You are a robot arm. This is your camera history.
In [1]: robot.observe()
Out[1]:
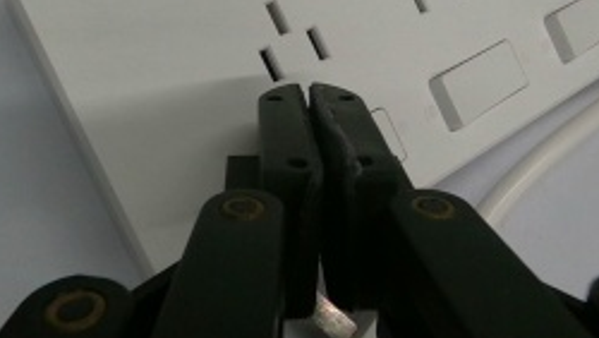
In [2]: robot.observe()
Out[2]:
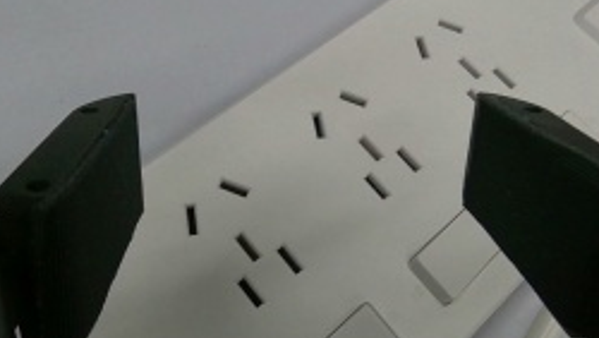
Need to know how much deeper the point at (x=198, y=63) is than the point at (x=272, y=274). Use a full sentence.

From the camera, the point at (x=198, y=63) is more distant than the point at (x=272, y=274) by 1.8 inches.

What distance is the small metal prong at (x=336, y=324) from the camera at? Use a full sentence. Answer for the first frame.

From where the picture was taken, the small metal prong at (x=336, y=324) is about 5.3 inches away.

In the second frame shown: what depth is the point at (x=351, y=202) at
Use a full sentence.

The distance from the camera to the point at (x=351, y=202) is 5.5 inches.

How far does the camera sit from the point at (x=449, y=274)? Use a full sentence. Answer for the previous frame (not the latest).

The depth of the point at (x=449, y=274) is 2.5 inches.

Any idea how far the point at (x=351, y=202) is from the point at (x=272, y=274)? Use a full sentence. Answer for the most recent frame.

The direct distance between the point at (x=351, y=202) and the point at (x=272, y=274) works out to 1.1 inches.

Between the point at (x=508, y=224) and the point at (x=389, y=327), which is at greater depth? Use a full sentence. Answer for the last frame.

From the camera's viewpoint, the farther of the point at (x=508, y=224) and the point at (x=389, y=327) is the point at (x=389, y=327).

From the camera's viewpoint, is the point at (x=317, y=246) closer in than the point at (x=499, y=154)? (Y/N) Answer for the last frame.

N

